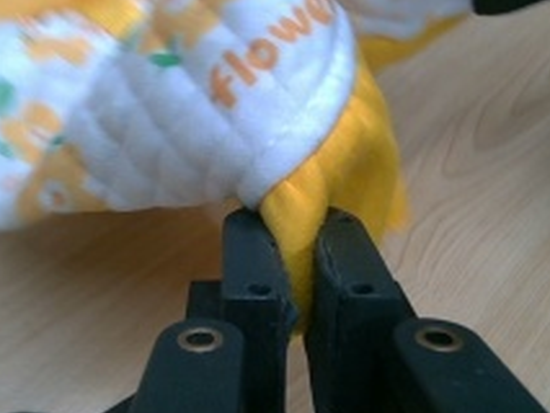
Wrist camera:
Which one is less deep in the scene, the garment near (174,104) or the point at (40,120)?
garment near (174,104)
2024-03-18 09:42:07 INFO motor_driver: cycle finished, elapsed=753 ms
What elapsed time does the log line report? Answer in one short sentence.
The log line reports an elapsed time of 753 ms.
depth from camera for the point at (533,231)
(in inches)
9.5
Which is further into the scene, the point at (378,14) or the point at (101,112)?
point at (378,14)
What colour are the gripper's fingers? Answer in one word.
Black
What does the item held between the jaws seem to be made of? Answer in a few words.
Soft, quilted fabric
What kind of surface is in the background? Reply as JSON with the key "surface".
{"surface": "light wood-grain surface"}
